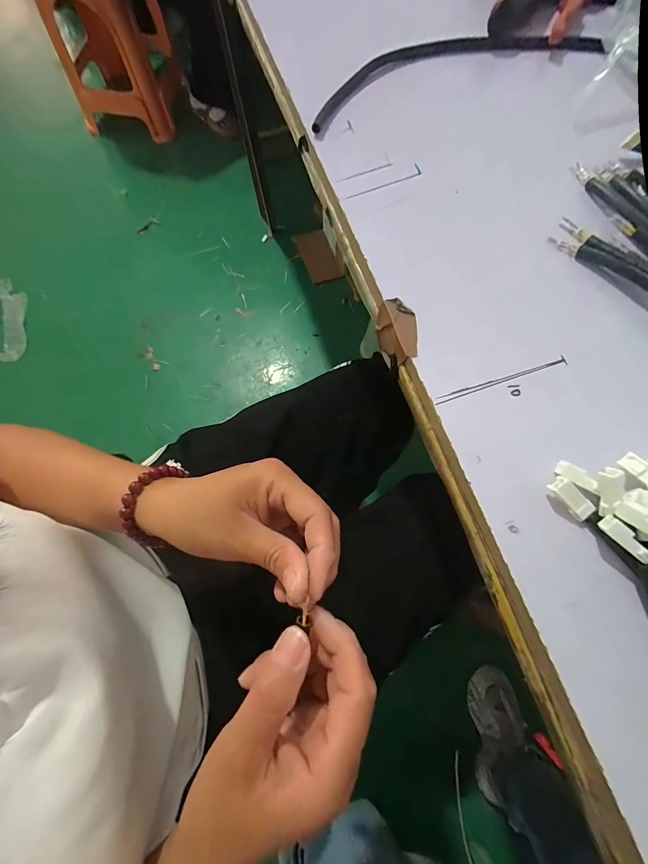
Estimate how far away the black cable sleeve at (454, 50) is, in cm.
33.4
